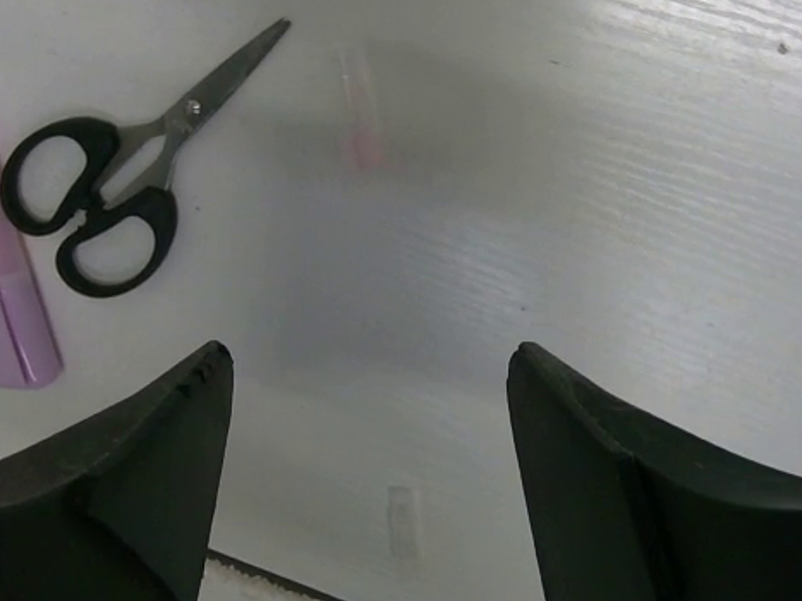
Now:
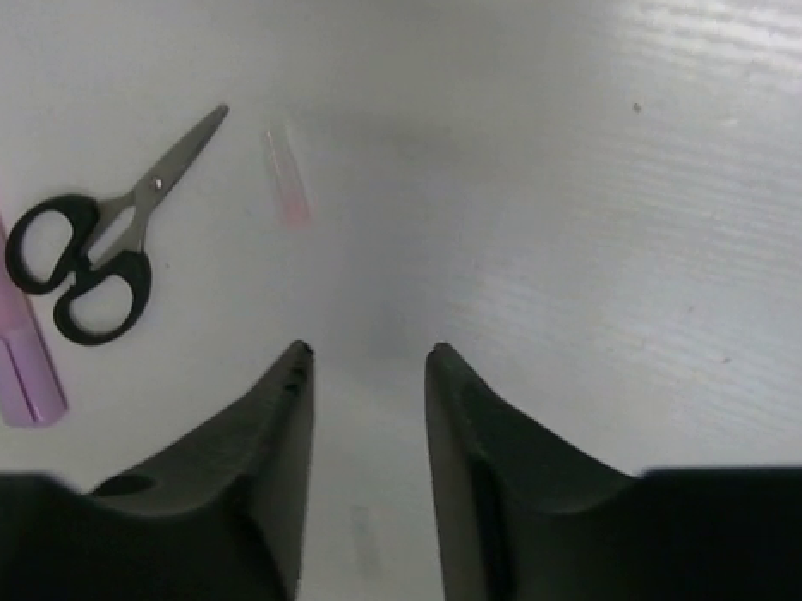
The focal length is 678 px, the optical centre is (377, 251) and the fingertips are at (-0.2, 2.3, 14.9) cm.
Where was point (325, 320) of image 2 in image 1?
[385, 283]
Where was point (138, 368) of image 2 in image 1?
[153, 324]
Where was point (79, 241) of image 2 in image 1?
[93, 174]
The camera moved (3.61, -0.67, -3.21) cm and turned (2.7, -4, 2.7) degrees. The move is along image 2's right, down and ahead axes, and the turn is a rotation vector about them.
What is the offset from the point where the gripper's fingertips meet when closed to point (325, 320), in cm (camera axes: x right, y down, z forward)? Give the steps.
In image 1: (385, 283)
Lens distortion: small
Corrected for the turn = (385, 283) rotated by (-2.7, 4, -2.7) degrees = (435, 314)
Disparity in x = 435 − 325 = 110 px
Pixels from centre = 435 − 377 = 58 px
Depth = (focal length × move right − pixels from centre × move ahead) / disparity = (678 × 3.61 − 58 × (-3.21)) / 110 = (2447.58 − (-186.18)) / 110 = 2633.76 / 110 = 23.9 cm
Right of the camera = (x − centre x) × depth / focal length = (325 − 377) × 23.9 / 678 = -1.8 cm
Down from the camera = (y − centre y) × depth / focal length = (320 − 251) × 23.9 / 678 = 2.4 cm
Offset = (right, down, depth) − fingertips = (-1.8, 2.4, 23.9) − (-0.2, 2.3, 14.9) = (-1.6, 0.1, 9.0) cm
Would closing now pinch that exact spot? no
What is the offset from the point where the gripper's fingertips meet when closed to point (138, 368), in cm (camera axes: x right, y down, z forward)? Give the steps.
In image 1: (153, 324)
Lens distortion: small
Corrected for the turn = (153, 324) rotated by (-2.7, 4, -2.7) degrees = (207, 364)
Disparity in x = 207 − 138 = 69 px
Pixels from centre = 207 − 377 = -170 px
Depth = (focal length × move right − pixels from centre × move ahead) / disparity = (678 × 3.61 − (-170) × (-3.21)) / 69 = (2447.58 − 545.7) / 69 = 1901.88 / 69 = 27.6 cm
Right of the camera = (x − centre x) × depth / focal length = (138 − 377) × 27.6 / 678 = -9.7 cm
Down from the camera = (y − centre y) × depth / focal length = (368 − 251) × 27.6 / 678 = 4.8 cm
Offset = (right, down, depth) − fingertips = (-9.7, 4.8, 27.6) − (-0.2, 2.3, 14.9) = (-9.5, 2.5, 12.7) cm
Would closing now pinch that exact spot? no
